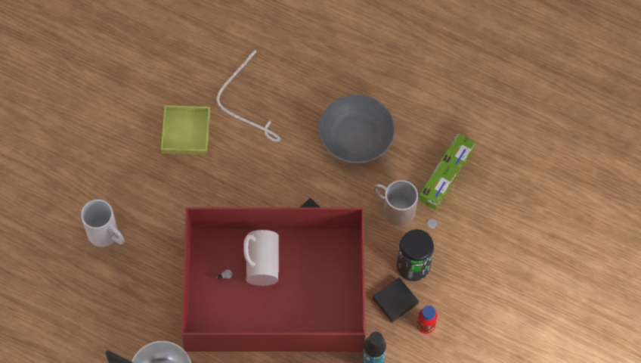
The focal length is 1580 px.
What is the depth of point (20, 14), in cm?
388.8
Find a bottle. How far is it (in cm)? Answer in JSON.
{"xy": [374, 349], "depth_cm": 341.6}
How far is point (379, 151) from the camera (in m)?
3.717
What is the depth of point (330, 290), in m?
3.601
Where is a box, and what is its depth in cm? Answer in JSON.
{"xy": [395, 299], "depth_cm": 357.3}
